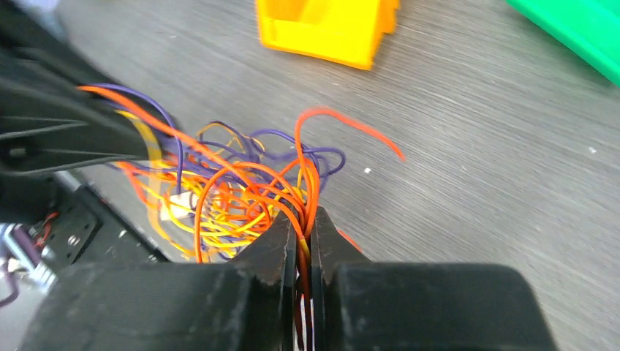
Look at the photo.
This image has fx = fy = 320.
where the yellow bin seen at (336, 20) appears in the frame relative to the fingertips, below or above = above
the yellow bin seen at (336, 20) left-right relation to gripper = right
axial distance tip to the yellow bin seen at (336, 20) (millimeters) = 261
